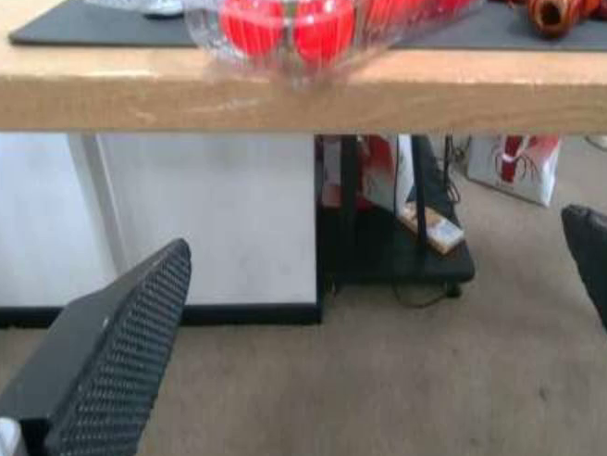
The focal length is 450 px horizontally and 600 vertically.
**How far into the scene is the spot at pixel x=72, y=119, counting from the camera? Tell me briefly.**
Roughly 22.4 cm.

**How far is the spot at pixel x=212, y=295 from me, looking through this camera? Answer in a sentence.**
The camera is 113.1 cm from the spot at pixel x=212, y=295.

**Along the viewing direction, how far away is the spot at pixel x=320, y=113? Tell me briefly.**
Close to 21.6 cm.

